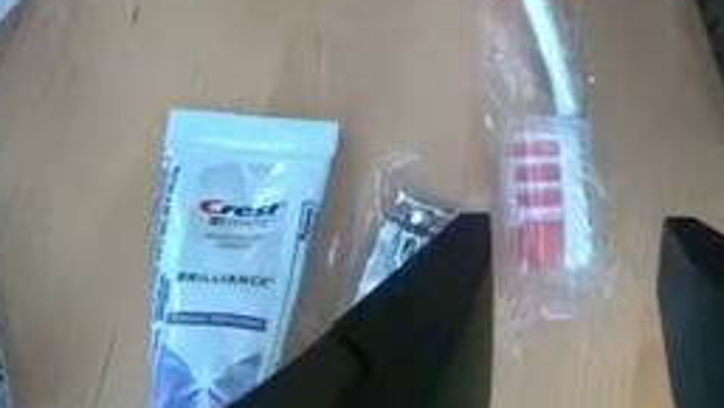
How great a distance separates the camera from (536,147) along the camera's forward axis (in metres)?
0.21

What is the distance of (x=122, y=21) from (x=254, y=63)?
0.03 m

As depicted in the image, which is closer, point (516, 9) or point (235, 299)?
point (235, 299)

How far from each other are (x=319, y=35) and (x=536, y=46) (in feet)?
0.17

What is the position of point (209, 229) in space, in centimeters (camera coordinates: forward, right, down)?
(19.7, -3.0, 0.5)

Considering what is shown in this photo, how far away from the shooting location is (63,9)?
0.21 metres

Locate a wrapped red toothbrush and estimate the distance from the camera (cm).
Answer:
[533, 52], 21.4 cm

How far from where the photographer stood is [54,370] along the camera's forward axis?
0.20 meters

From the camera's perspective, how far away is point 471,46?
214 millimetres

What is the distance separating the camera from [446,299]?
0.08m

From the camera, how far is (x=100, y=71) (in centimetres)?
21.0

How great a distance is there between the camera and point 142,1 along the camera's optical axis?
0.21 metres

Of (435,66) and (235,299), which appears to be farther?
(435,66)

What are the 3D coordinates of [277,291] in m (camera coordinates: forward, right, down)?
(0.190, -0.016, 0.017)

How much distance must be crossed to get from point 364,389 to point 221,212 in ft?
0.45

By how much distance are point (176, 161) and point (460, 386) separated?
0.454ft

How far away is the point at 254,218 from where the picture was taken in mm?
198
